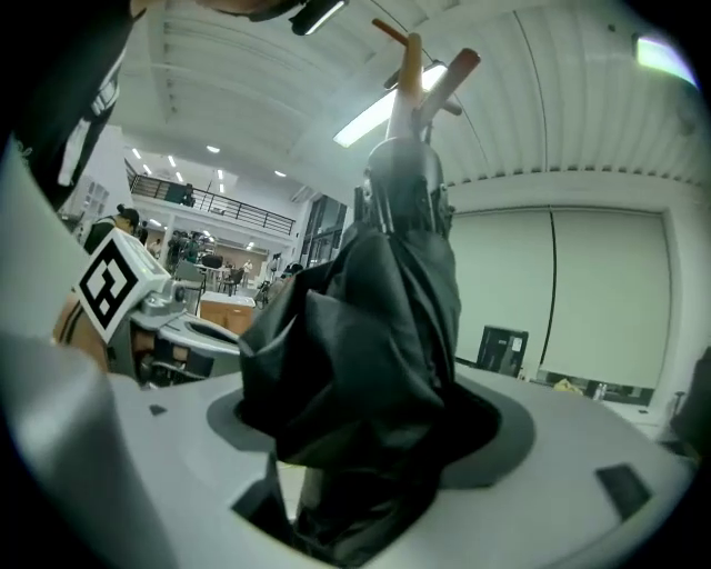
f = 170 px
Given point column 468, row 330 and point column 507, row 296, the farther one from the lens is point column 468, row 330.
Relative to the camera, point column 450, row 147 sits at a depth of 1.48 metres.
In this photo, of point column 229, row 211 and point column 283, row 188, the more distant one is point column 283, row 188.
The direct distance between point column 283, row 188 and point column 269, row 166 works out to 6.16 metres.
